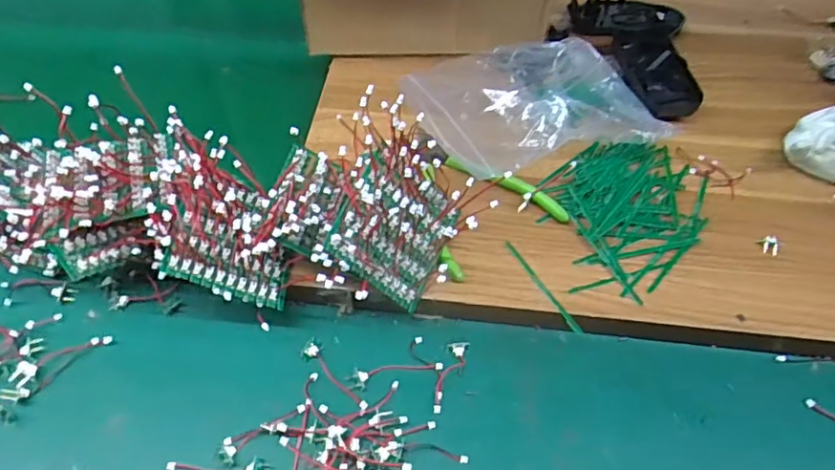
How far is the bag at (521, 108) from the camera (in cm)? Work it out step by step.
Edge pixels: (401, 81), (673, 130)
Actual size ~ 23.2 cm
Size in the image = sqrt((673 - 401)**2 + (130 - 81)**2) = 276 px
Focal length ~ 590 px
Distance from the camera = focal length * actual size / size in the image = 590 * 23.2 / 276 = 49.6 cm
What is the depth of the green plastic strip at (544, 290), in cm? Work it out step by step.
Edge pixels: (506, 241), (580, 333)
Actual size ~ 8.5 cm
Size in the image = sqrt((580 - 506)**2 + (333 - 241)**2) = 118 px
Distance from the camera = focal length * actual size / size in the image = 590 * 8.5 / 118 = 42.5 cm
